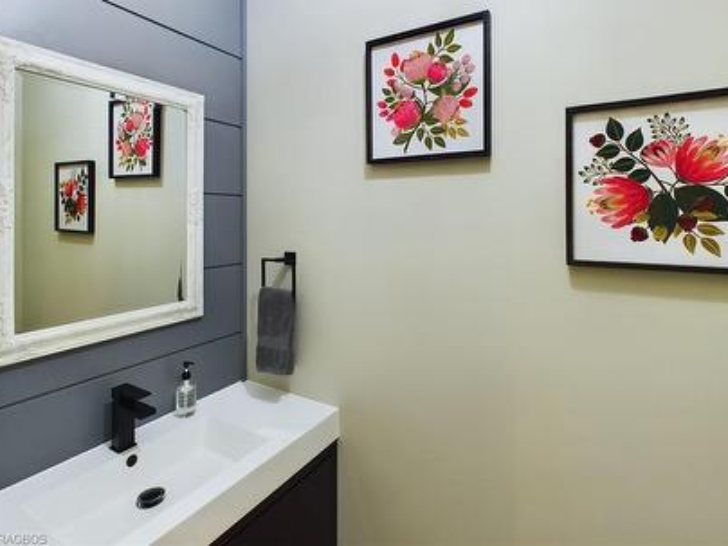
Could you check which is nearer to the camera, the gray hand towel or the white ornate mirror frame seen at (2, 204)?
white ornate mirror frame

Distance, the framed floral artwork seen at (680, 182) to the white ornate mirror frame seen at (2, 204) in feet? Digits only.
5.2

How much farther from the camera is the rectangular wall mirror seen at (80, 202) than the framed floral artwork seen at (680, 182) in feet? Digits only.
0.8

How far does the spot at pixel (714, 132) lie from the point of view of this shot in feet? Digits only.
3.9

